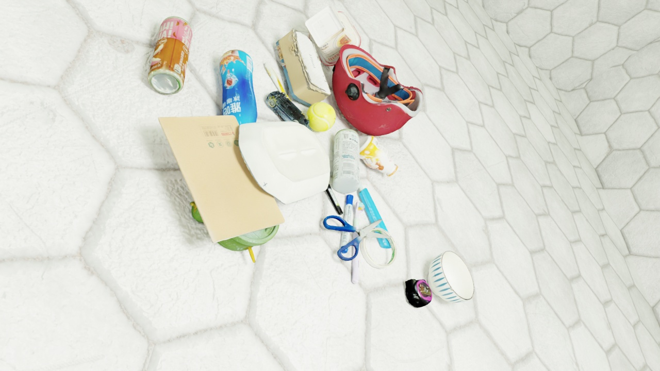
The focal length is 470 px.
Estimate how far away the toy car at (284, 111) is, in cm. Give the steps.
Opposite edges: (272, 91), (308, 127)
True span across the view ~ 10.5 cm
Apparent span = sqrt((308 - 272)**2 + (127 - 91)**2) = 51 px
Distance from the camera = focal length * true span / apparent span = 470 * 10.5 / 51 = 96.8 cm
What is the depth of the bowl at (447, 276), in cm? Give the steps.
Opposite edges: (449, 250), (449, 302)
True span across the view ~ 11.7 cm
Apparent span = 302 - 250 = 52 px
Distance from the camera = focal length * true span / apparent span = 470 * 11.7 / 52 = 105.8 cm
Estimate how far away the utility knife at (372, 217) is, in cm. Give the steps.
Opposite edges: (360, 186), (388, 248)
True span across the view ~ 15.0 cm
Apparent span = sqrt((388 - 360)**2 + (248 - 186)**2) = 68 px
Distance from the camera = focal length * true span / apparent span = 470 * 15.0 / 68 = 103.7 cm
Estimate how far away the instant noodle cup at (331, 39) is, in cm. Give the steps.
Opposite edges: (309, 18), (335, 63)
True span across the view ~ 13.0 cm
Apparent span = sqrt((335 - 309)**2 + (63 - 18)**2) = 52 px
Distance from the camera = focal length * true span / apparent span = 470 * 13.0 / 52 = 117.5 cm
